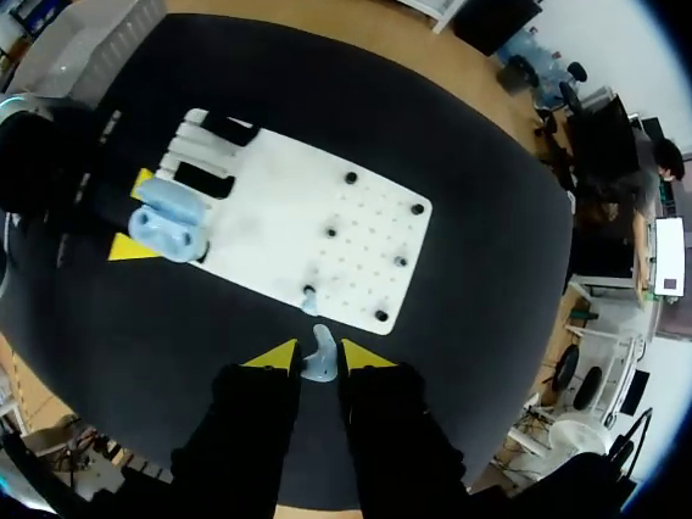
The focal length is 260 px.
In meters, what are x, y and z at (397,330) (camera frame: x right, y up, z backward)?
(0.059, -0.081, -0.282)

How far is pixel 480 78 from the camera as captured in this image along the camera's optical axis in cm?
123.4

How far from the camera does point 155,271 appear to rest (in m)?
0.22

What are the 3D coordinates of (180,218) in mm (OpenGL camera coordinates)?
(-94, 23, -124)

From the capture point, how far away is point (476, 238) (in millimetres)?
308

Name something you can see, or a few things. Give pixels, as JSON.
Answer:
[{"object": "blue earbud", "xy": [319, 363]}]

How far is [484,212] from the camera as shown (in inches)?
12.24

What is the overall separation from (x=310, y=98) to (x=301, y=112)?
0.02 m

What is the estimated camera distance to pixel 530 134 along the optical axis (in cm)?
132.7

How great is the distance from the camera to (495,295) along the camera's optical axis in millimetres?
319

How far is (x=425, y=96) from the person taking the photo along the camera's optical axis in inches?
11.44

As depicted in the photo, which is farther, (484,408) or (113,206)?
(484,408)

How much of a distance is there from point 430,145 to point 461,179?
0.195ft

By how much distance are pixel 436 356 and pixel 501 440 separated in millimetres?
320

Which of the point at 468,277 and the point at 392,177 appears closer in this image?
the point at 392,177

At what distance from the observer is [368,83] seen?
0.27 metres

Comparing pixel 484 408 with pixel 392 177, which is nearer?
pixel 392 177

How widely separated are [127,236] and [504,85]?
2.08 m
